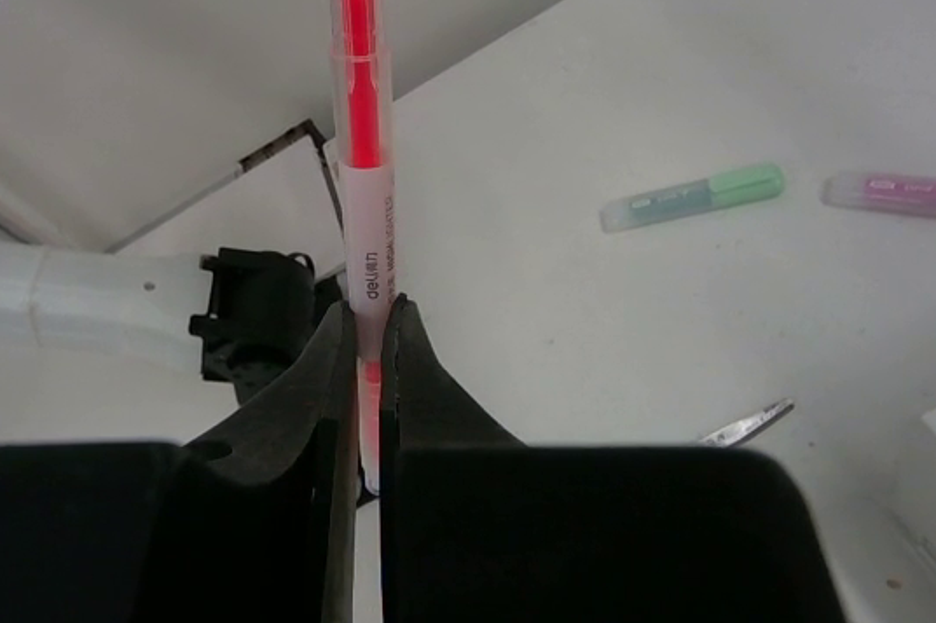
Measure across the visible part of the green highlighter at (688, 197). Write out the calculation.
Physical size ~ 12.1 cm
Opposite edges: (601, 216), (782, 177)
Size in the image = sqrt((782 - 601)**2 + (216 - 177)**2) = 185 px
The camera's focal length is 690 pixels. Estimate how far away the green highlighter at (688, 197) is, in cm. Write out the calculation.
Depth = focal length * physical size / size in the image = 690 * 12.1 / 185 = 45.1 cm
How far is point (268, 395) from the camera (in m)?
0.094
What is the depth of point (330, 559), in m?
0.066
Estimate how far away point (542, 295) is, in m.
0.500
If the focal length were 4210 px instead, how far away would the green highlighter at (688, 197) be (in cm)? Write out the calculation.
Depth = focal length * physical size / size in the image = 4210 * 12.1 / 185 = 275.4 cm
